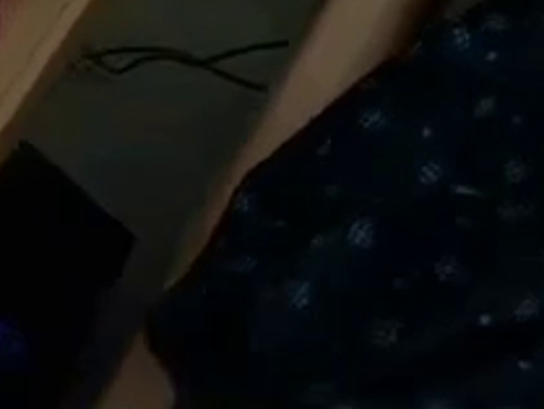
At what distance from the camera does point (14,56) appear in inches?
Answer: Relative to the camera, point (14,56) sits at a depth of 7.3 inches.
Point (128,407) — depth in inches?
Answer: The estimated depth of point (128,407) from the camera is 7.3 inches.
Straight-line distance, point (365,63) to point (128,407) in inches?
Answer: A string stretched from point (365,63) to point (128,407) would measure 4.0 inches.
